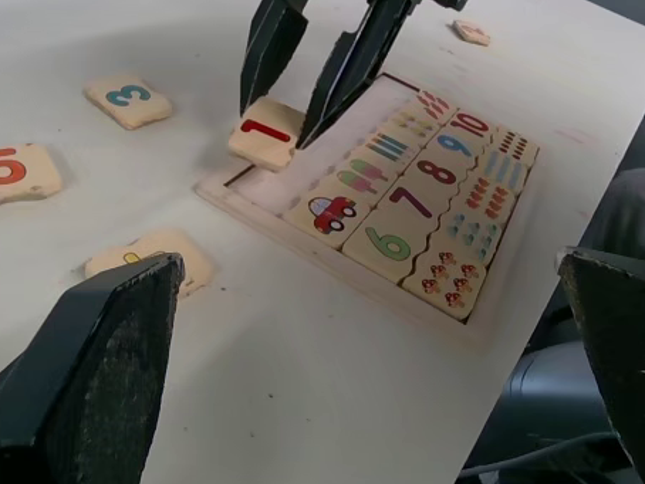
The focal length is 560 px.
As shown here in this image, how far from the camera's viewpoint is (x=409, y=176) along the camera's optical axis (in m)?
0.278

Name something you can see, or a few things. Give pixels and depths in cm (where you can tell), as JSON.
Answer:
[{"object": "yellow digit", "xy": [148, 254]}, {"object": "board", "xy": [338, 256], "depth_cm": 22.3}]

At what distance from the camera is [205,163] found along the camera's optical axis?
0.812ft

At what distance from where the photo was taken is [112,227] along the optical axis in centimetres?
20.5

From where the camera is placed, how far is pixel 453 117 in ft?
1.131

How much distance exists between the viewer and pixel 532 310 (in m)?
0.237

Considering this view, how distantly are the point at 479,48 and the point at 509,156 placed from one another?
185 millimetres

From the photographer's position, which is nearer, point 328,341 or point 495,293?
point 328,341

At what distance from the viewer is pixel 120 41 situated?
30.9 centimetres

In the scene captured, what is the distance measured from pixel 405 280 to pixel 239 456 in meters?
0.097

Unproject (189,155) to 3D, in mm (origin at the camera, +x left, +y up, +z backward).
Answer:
(60, 39, -250)

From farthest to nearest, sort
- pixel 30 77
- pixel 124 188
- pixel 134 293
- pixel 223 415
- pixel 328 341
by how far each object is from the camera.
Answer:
pixel 30 77, pixel 124 188, pixel 328 341, pixel 223 415, pixel 134 293

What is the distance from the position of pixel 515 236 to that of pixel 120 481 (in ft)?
0.759

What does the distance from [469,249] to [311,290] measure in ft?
0.265

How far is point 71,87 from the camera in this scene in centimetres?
26.3

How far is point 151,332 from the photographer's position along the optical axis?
0.283 feet

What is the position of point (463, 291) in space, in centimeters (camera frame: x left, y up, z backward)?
(-5.7, -2.0, -22.8)

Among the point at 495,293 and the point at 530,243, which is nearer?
the point at 495,293
